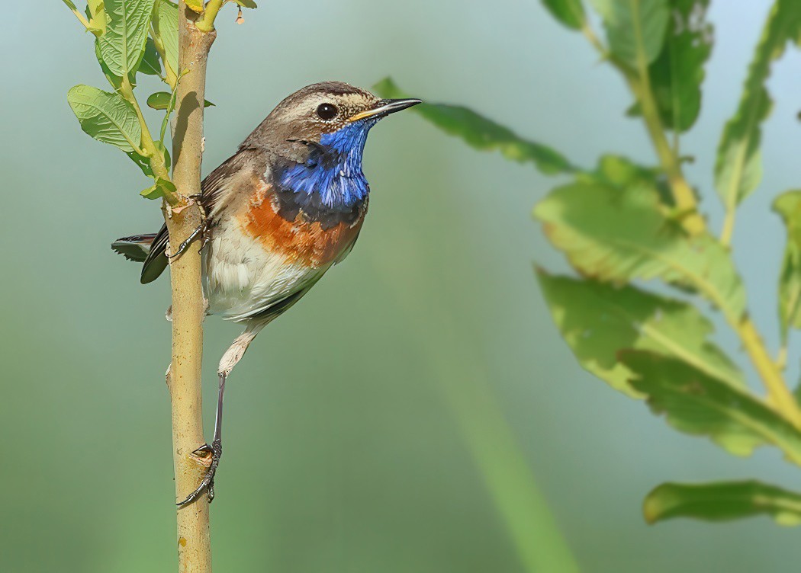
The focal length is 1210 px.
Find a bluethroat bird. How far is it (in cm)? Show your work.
Pixel: (275, 216)
Edge pixels: (179, 504), (349, 84)
Span in the image = √((349 - 179)² + (504 - 84)²) = 453 px
Real span ≈ 11.0 cm
Distance = focal length × real span / span in the image = 1210 × 11.0 / 453 = 29.4 cm
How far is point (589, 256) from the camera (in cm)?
16.4
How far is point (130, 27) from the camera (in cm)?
18.6
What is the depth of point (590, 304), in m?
0.168
